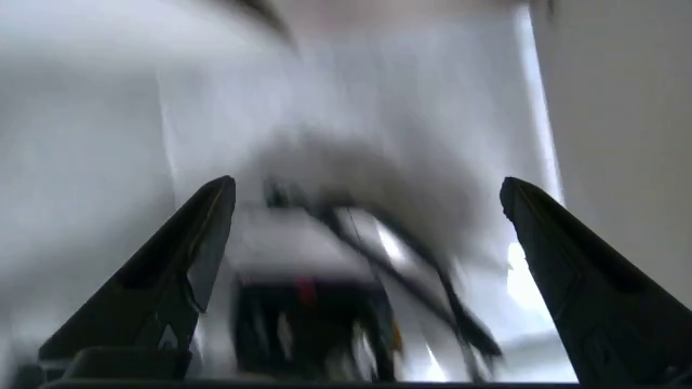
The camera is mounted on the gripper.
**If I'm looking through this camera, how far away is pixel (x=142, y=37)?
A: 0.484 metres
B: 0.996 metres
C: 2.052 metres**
A

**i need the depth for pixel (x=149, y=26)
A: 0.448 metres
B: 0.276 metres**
A

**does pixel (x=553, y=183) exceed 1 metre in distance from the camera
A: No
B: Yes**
A

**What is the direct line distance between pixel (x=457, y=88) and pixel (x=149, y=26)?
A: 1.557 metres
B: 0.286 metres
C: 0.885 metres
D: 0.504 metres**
D

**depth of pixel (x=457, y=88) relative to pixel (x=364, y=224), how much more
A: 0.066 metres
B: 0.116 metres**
B

